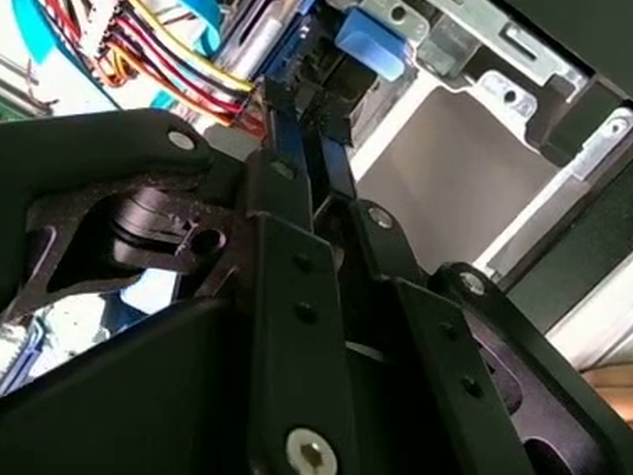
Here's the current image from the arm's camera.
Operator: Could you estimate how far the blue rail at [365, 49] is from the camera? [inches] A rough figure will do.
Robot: 6
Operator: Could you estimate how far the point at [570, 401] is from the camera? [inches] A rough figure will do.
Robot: 4
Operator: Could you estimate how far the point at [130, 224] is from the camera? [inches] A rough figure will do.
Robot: 4
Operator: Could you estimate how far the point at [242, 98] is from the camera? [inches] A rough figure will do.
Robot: 6
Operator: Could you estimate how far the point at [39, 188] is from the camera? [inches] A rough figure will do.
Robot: 3
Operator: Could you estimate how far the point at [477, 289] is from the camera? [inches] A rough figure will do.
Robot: 5
